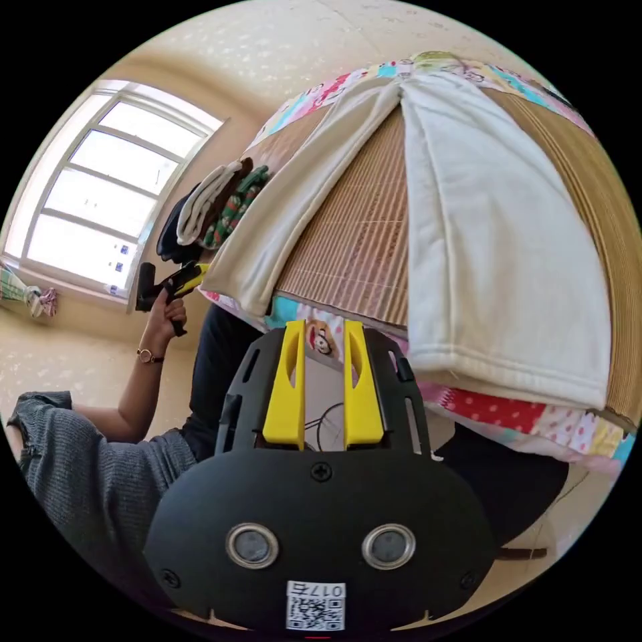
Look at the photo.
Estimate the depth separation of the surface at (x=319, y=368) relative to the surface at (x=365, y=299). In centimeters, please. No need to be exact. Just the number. 72
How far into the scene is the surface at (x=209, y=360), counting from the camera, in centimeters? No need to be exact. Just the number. 39
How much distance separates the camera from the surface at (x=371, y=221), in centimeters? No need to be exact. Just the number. 21
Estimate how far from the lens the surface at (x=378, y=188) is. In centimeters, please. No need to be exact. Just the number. 22
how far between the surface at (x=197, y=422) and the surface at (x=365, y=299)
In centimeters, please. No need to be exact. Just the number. 40
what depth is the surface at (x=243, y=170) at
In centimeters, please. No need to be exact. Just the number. 41
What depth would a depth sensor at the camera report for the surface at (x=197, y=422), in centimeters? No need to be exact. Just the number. 31
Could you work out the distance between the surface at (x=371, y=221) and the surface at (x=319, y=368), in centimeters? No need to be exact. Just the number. 78
